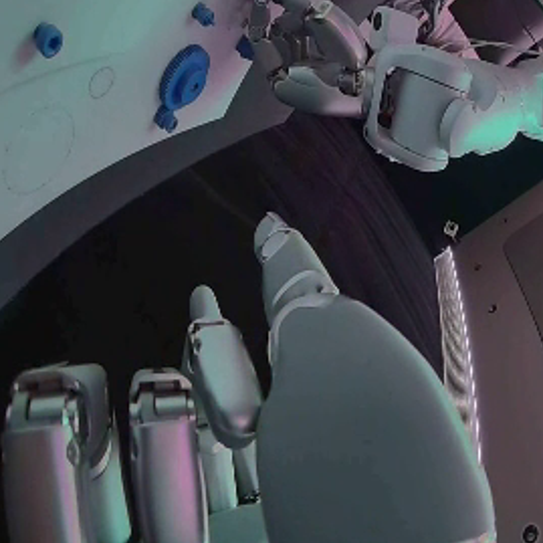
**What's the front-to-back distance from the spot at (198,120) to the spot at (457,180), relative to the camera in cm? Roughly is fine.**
195

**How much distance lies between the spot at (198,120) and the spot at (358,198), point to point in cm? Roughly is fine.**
164

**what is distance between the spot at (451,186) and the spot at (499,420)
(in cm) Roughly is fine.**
195

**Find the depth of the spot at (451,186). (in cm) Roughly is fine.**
236

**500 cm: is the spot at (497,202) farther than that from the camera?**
No

